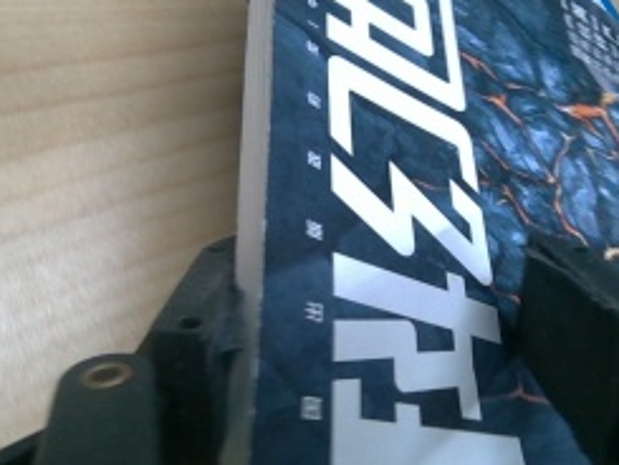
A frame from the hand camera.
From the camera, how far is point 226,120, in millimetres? About 161 mm.
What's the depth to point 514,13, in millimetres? About 181 mm.
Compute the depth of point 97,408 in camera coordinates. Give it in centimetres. About 6 cm.
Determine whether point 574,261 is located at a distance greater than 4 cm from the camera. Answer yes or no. Yes.
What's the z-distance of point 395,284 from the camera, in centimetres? About 9 cm.
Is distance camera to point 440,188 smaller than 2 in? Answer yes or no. No.
